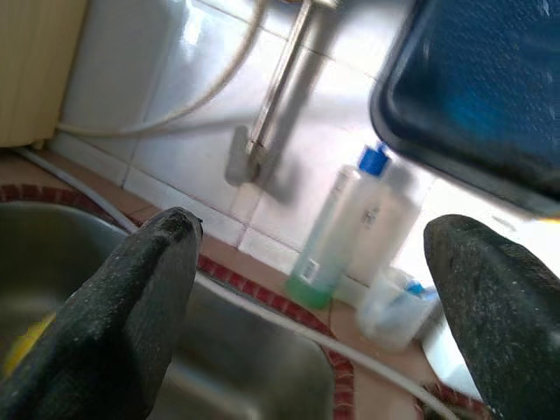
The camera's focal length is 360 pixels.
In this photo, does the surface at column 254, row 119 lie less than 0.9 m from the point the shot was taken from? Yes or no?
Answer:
Yes
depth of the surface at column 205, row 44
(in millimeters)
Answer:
Roughly 460 mm
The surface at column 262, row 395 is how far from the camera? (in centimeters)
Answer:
Roughly 40.8 cm
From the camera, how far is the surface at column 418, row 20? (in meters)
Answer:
Roughly 0.369 m
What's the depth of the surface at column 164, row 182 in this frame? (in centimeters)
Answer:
Roughly 50.3 cm
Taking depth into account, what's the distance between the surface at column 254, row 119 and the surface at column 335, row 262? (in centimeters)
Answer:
Roughly 21.3 cm
